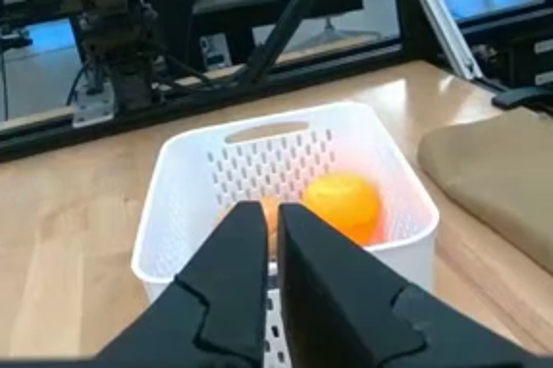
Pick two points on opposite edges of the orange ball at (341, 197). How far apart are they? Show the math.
Physical size ≈ 5.0 cm
Edges: (317, 180), (380, 224)
Size in pixels = √((380 − 317)² + (224 − 180)²) = 77 px
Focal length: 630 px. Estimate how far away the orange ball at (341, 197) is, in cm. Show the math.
Depth = focal length × physical size / size in pixels = 630 × 5.0 / 77 = 40.9 cm
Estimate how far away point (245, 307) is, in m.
0.07
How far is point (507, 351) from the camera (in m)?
0.06
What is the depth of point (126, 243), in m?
0.51
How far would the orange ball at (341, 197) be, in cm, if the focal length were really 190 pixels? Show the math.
Depth = focal length × physical size / size in pixels = 190 × 5.0 / 77 = 12.3 cm
